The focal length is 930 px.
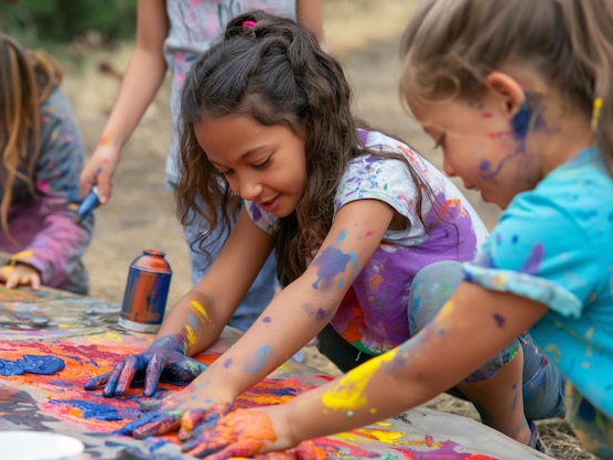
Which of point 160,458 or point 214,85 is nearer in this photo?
point 160,458

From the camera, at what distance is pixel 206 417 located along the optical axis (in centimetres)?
202

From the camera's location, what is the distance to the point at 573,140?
175 centimetres

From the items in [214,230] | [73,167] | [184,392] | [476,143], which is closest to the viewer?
[476,143]

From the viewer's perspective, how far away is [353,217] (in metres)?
2.35

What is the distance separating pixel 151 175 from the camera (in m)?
6.97

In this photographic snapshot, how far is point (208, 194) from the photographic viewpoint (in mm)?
2790

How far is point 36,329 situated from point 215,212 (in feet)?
2.29

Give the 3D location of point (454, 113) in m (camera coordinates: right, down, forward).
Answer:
(0.29, -0.22, 1.79)

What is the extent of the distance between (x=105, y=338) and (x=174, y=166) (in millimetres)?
732

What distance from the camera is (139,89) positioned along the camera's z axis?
11.2ft

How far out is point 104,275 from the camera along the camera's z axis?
5.03 meters

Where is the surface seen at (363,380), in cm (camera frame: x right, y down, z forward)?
(11, 29, 181)

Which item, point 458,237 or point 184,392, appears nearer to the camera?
point 184,392

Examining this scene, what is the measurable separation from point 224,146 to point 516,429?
3.87 feet

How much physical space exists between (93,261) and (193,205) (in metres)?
2.62

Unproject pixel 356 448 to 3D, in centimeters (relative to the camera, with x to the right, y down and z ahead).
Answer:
(12, 51, 218)

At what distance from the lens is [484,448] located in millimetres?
2295

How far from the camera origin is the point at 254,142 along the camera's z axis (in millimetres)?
2393

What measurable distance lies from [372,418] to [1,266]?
2.36 meters

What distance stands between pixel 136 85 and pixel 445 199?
53.0 inches

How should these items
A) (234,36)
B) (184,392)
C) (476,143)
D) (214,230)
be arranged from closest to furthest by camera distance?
(476,143), (184,392), (234,36), (214,230)

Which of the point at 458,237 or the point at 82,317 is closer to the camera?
the point at 458,237
